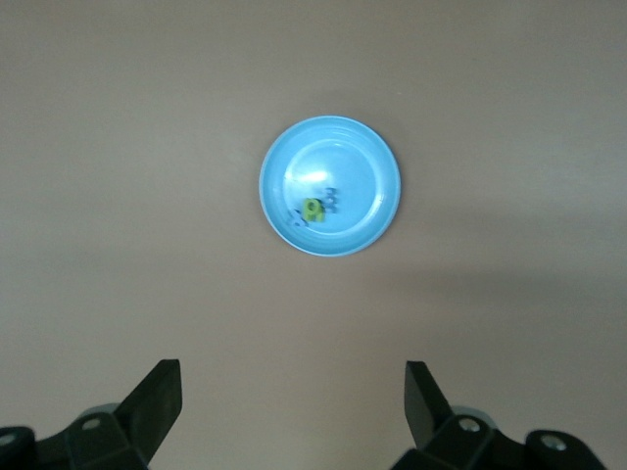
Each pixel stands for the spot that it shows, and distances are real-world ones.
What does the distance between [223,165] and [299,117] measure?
0.14 meters

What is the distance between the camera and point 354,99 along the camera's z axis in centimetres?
54.4

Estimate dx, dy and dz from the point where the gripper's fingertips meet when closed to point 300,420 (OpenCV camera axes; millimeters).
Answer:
(-17, 236, 457)

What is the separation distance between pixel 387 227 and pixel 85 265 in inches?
19.57

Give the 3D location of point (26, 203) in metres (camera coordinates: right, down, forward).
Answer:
(-0.480, -0.060, 0.624)

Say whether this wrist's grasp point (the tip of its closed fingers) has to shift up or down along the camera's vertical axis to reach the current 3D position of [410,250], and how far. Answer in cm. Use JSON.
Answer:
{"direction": "up", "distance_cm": 4.6}

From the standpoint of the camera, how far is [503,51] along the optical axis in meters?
0.51

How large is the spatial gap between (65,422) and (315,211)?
0.59m

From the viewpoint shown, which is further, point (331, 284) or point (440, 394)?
point (331, 284)

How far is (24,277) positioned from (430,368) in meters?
0.69

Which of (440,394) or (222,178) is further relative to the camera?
(222,178)

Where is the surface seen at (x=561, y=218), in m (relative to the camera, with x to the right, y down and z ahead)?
(0.347, -0.029, 0.534)

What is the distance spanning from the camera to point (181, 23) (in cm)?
55.7

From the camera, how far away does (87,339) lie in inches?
25.40

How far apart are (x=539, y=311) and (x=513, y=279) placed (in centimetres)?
6.2

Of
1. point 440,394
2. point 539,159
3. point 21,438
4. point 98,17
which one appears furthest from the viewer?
point 98,17

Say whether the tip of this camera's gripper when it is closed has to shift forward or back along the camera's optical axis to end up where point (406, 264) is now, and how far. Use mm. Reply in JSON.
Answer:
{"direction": "forward", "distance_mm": 403}

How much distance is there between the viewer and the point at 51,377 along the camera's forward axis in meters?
0.66

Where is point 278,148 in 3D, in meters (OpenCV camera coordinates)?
(-0.055, -0.131, 0.548)

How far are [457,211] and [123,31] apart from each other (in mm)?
565

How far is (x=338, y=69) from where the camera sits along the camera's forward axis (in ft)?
1.77

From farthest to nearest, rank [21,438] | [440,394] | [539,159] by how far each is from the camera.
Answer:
[539,159] > [440,394] > [21,438]

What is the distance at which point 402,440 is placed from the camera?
606 millimetres

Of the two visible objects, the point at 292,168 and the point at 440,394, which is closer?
the point at 440,394

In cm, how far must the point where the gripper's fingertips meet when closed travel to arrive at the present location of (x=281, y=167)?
42.9

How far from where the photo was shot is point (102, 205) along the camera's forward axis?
609 mm

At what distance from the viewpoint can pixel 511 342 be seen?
565mm
